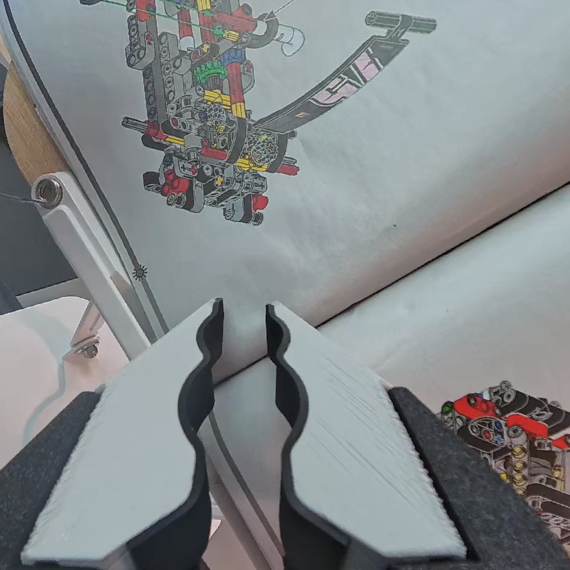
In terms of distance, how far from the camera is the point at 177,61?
0.571 feet

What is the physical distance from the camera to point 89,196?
0.566ft

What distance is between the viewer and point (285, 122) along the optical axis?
0.546 ft

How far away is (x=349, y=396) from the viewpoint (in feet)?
0.303

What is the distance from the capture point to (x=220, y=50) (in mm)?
173

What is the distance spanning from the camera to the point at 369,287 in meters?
0.158

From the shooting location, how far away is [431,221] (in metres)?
0.157

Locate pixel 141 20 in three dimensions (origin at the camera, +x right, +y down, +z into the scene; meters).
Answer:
(-0.056, -0.099, 0.177)

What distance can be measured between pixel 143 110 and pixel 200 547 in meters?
0.158

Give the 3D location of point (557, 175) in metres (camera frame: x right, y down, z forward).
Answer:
(0.089, -0.034, 0.159)

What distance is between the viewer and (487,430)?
0.144 meters

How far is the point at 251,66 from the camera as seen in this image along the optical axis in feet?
0.560

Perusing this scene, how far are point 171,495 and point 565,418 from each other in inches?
5.41

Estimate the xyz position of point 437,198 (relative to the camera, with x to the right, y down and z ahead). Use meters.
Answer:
(0.051, -0.027, 0.157)
